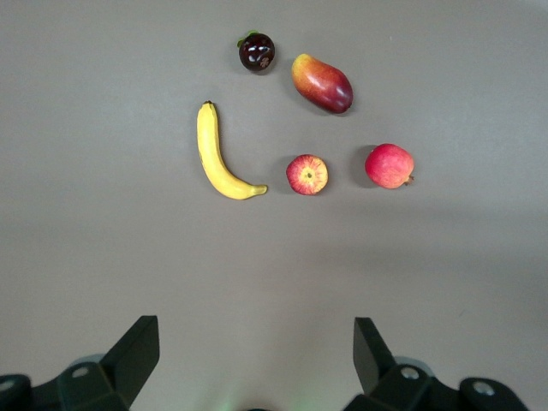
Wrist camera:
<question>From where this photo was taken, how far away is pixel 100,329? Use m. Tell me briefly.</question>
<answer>The z-distance from the camera to pixel 100,329 is 0.692 meters.</answer>
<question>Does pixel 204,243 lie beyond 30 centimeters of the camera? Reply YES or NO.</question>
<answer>YES</answer>
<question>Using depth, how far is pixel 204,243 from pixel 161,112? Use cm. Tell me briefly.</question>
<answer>Measured point to point, pixel 204,243 and pixel 161,112 are 26.0 centimeters apart.</answer>
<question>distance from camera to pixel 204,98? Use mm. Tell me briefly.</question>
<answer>Measured from the camera, pixel 204,98 is 609 millimeters away.</answer>
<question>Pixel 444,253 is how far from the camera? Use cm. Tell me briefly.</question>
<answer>From where the picture was taken, pixel 444,253 is about 63.7 centimeters away.</answer>
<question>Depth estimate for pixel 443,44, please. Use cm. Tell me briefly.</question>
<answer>Pixel 443,44 is at a depth of 57.9 centimeters.</answer>
